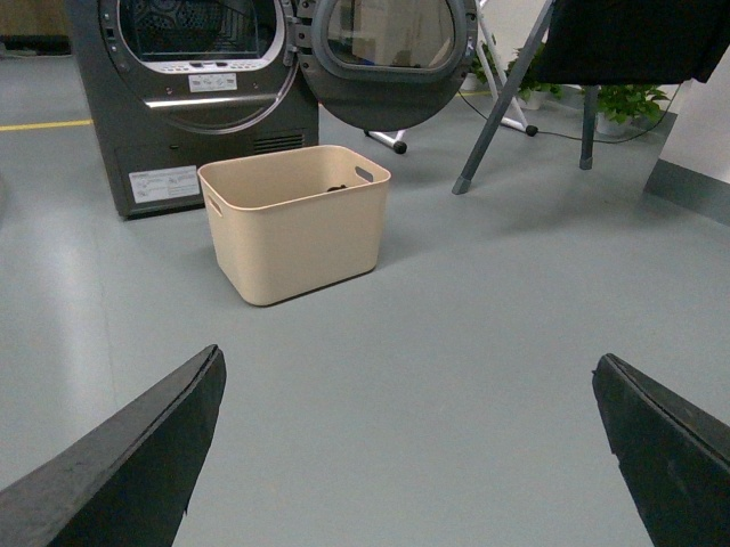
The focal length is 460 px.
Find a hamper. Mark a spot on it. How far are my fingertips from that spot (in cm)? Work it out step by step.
Where the fingertips would meet: pixel (410, 363), depth ≈ 10.2 cm
Hamper: pixel (298, 220), depth ≈ 90.5 cm
Forward = object depth − fingertip depth = 90.5 − 10.2 = 80.3 cm
Right of the fingertips ≈ -14.1 cm
Down from the fingertips ≈ -13.7 cm
Distance = √(forward² + right² + down²) = √(80.3² + (-14.1)² + (-13.7)²) = 82.7 cm
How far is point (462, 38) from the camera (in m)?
1.31
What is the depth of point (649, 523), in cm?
8.4
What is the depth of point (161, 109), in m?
1.13
